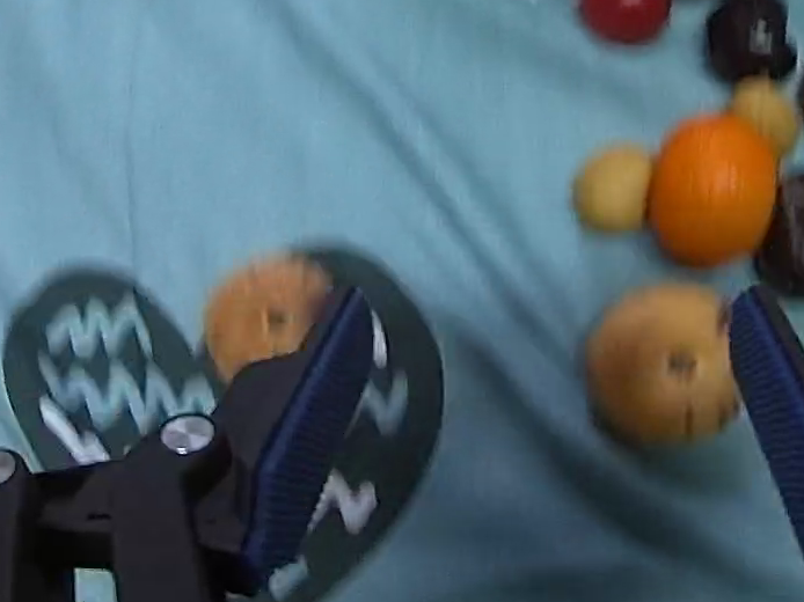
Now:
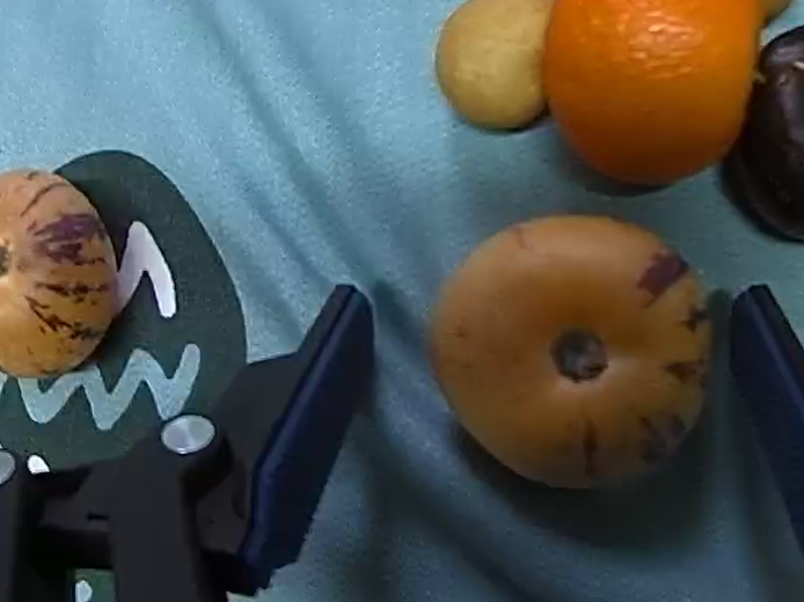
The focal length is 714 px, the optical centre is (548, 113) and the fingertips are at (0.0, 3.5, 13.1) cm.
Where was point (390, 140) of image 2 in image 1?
[544, 239]
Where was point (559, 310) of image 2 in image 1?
[671, 340]
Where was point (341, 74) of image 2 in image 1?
[507, 196]
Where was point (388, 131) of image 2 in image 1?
[541, 233]
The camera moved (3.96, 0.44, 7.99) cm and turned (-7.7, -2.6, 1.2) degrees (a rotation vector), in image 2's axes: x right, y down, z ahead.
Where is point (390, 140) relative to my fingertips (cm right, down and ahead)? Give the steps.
In image 1: (544, 239)
Lens distortion: small
With the camera's turn undone = (544, 239) rotated by (7.7, 2.6, -1.2) degrees = (578, 142)
Shift in x = 578 - 390 = 188 px
Pixels from centre = 578 - 548 = 30 px
Depth = (focal length * move right - pixels from centre * move ahead) / shift = (714 * 3.96 - 30 * 7.99) / 188 = (2827.44 - 239.7) / 188 = 2587.74 / 188 = 13.8 cm
Right of the camera = (x - centre x) * depth / focal length = (390 - 548) * 13.8 / 714 = -3.1 cm
Down from the camera = (y - centre y) * depth / focal length = (140 - 113) * 13.8 / 714 = 0.5 cm
Offset = (right, down, depth) - fingertips = (-3.1, 0.5, 13.8) - (0.0, 3.5, 13.1) = (-3.1, -3.0, 0.7) cm
If I closed now, would that point be between the fingertips? no
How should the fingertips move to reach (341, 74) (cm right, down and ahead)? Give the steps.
In image 1: (507, 196)
Lens distortion: small
With the camera's turn undone = (507, 196) rotated by (7.7, 2.6, -1.2) degrees = (540, 100)
Shift in x = 540 - 341 = 199 px
Pixels from centre = 540 - 548 = -8 px
Depth = (focal length * move right - pixels from centre * move ahead) / shift = (714 * 3.96 - (-8) * 7.99) / 199 = (2827.44 - (-63.92)) / 199 = 2891.36 / 199 = 14.5 cm
Right of the camera = (x - centre x) * depth / focal length = (341 - 548) * 14.5 / 714 = -4.2 cm
Down from the camera = (y - centre y) * depth / focal length = (74 - 113) * 14.5 / 714 = -0.8 cm
Offset = (right, down, depth) - fingertips = (-4.2, -0.8, 14.5) - (0.0, 3.5, 13.1) = (-4.2, -4.3, 1.4) cm
If I closed now, would that point be between the fingertips? no
